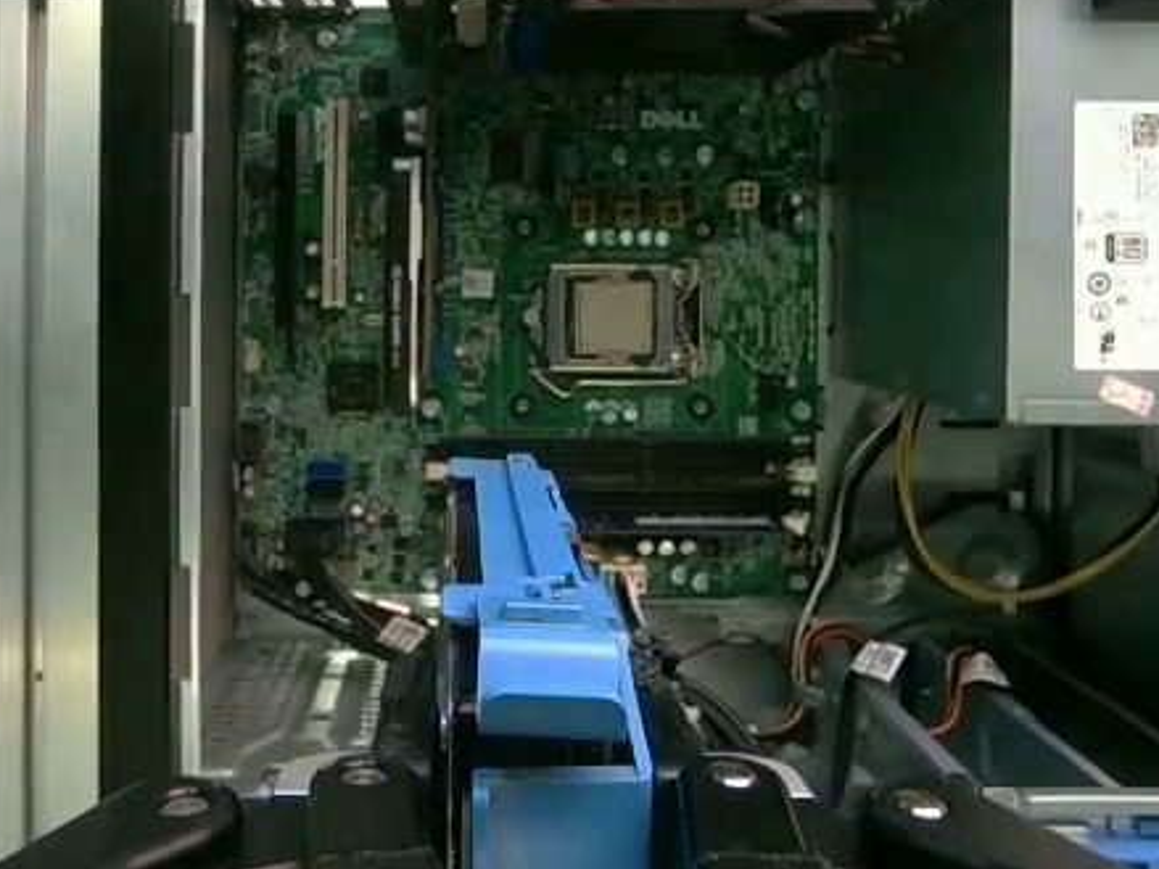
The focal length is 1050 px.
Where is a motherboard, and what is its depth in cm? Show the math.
Position in the image: (550, 265)
Endpoints: (241, 305), (817, 305)
Size in pixels = 817 - 241 = 576 px
Physical size ≈ 24.2 cm
Distance from the camera = focal length · physical size / size in pixels = 1050 · 24.2 / 576 = 44.1 cm
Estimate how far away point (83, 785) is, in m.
0.46
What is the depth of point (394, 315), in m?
0.37
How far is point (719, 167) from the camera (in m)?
0.44
